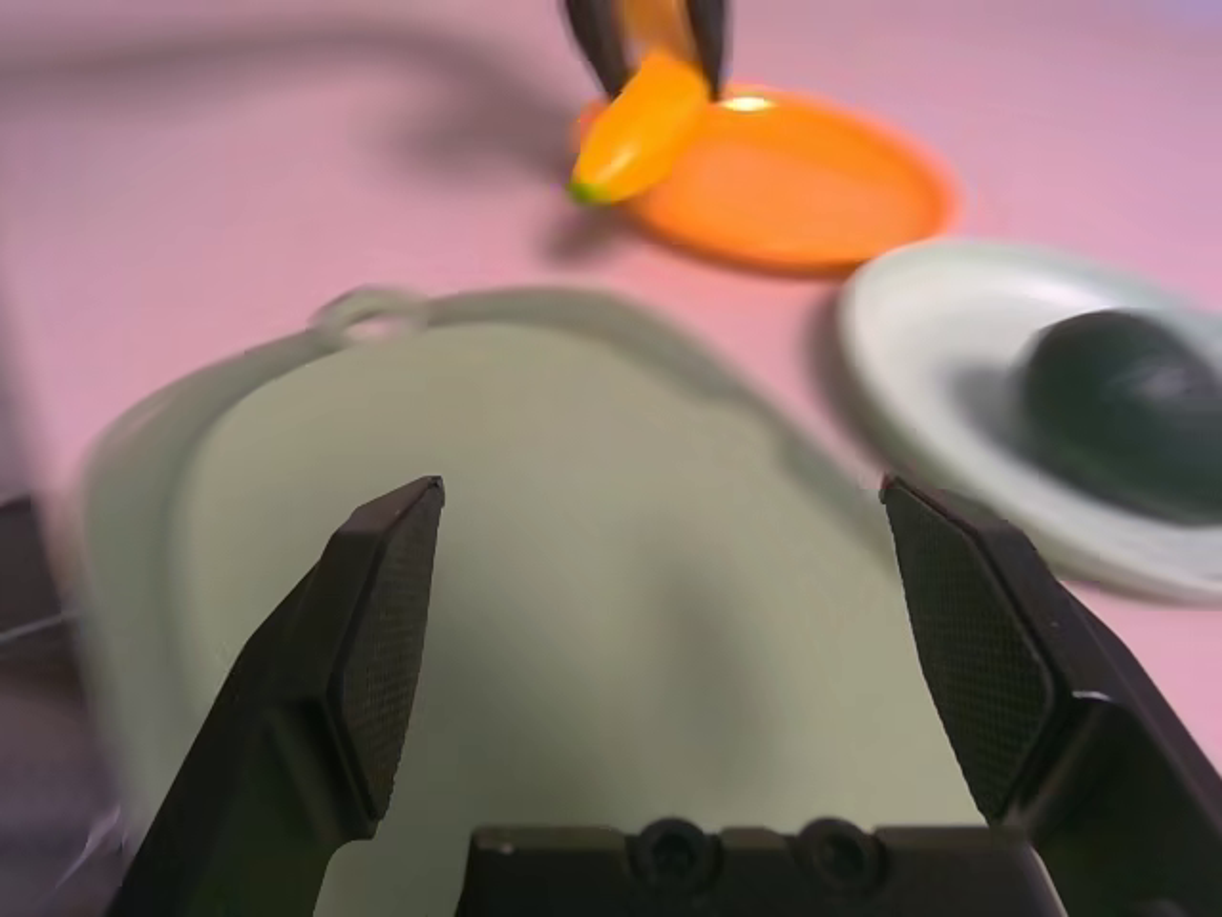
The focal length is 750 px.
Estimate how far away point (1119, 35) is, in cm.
66.6
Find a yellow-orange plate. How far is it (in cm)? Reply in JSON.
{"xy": [791, 186], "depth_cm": 39.8}
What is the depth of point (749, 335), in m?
0.307
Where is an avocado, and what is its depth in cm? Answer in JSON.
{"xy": [1121, 402], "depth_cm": 23.1}
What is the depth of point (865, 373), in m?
0.265
